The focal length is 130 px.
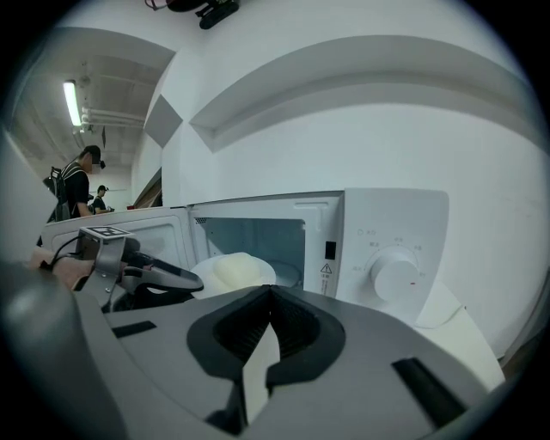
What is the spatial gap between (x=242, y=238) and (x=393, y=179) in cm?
52.0

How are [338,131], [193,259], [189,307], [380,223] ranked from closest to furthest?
[189,307]
[380,223]
[193,259]
[338,131]

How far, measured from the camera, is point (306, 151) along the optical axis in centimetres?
40.0

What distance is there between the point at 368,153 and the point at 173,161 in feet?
2.860

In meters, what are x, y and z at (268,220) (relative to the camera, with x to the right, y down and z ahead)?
(-0.023, 0.001, 0.469)

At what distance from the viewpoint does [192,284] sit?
0.476 feet

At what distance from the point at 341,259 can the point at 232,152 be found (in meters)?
0.645

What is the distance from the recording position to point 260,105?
18.03 inches

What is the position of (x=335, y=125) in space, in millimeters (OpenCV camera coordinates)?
(194, -304, 338)

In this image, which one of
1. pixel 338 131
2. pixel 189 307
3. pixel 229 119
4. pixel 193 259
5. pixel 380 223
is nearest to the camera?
pixel 189 307

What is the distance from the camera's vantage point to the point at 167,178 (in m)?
0.631

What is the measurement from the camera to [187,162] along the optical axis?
1.785 feet

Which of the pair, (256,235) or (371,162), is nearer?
(371,162)

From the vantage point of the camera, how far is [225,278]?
18.8cm

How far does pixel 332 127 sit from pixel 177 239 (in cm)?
54.1

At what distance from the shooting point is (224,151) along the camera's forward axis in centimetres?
59.6

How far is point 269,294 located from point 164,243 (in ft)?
0.928

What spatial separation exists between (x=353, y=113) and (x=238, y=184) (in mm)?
524

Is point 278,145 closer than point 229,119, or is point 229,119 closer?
point 278,145

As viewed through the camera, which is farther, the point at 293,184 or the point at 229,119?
the point at 229,119

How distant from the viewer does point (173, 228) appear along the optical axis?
0.252 metres

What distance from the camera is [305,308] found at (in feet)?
0.224

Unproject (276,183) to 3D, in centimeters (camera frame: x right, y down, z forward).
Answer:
(0.5, -13.7, 47.4)
